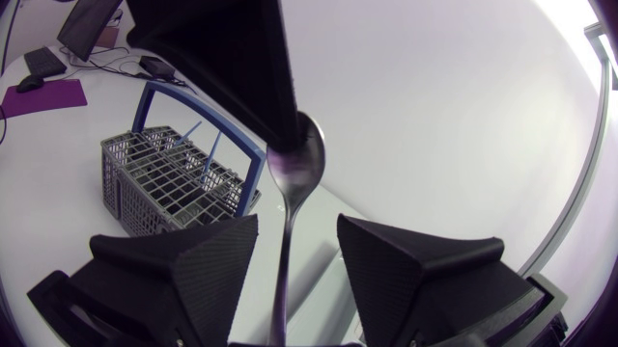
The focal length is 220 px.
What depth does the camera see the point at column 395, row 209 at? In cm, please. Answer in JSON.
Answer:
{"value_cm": 70.2}
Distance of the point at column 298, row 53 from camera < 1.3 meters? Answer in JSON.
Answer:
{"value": true}
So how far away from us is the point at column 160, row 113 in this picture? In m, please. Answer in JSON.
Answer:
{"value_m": 0.603}
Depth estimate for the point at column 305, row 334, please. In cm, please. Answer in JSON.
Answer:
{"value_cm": 25.9}
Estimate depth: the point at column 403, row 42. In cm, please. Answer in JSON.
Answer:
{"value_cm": 57.5}
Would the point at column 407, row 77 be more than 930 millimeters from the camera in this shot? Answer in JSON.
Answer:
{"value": false}
